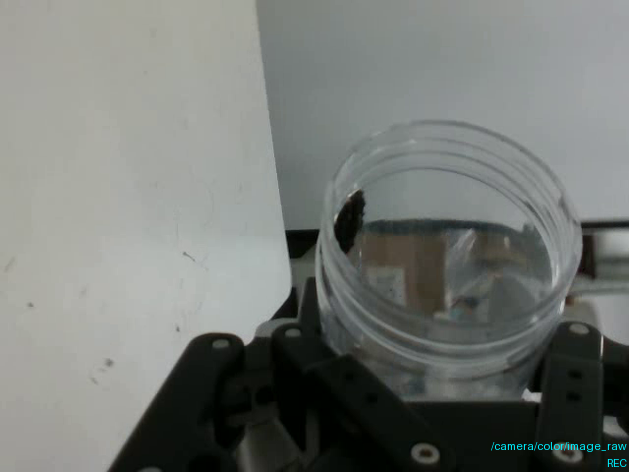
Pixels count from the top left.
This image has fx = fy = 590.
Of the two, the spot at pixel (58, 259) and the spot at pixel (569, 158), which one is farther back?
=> The spot at pixel (569, 158)
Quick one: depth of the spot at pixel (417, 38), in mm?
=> 975 millimeters
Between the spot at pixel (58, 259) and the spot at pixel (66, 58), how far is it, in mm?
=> 138 millimeters
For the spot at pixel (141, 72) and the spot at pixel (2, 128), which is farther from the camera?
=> The spot at pixel (141, 72)
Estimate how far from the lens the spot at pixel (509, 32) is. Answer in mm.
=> 930 millimeters
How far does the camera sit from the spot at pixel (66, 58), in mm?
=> 413 millimeters
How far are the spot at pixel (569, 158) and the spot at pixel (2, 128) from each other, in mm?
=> 866 millimeters
